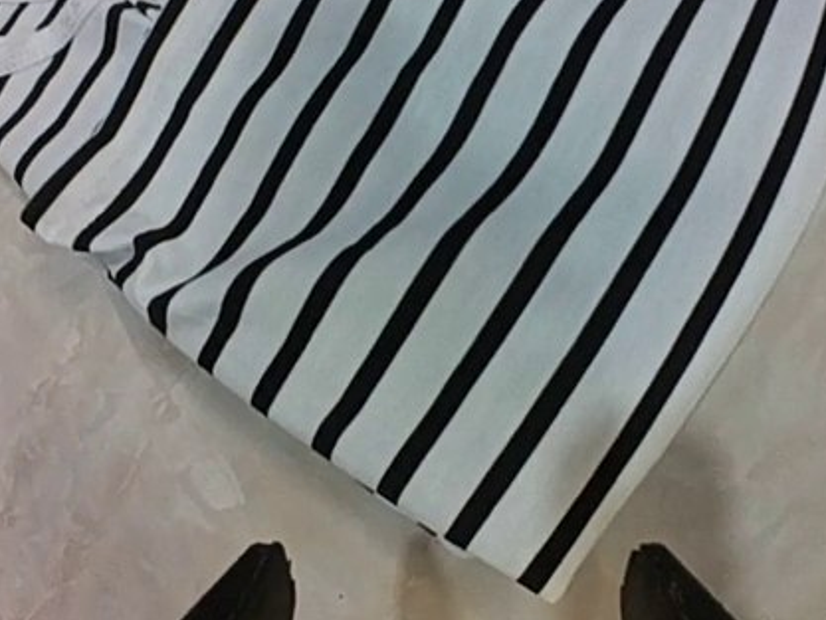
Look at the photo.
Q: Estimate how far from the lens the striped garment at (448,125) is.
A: 17.6 centimeters
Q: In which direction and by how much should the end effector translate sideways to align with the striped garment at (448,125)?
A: 0.2 centimeters left
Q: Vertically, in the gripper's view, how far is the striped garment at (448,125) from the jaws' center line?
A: 3.9 centimeters up
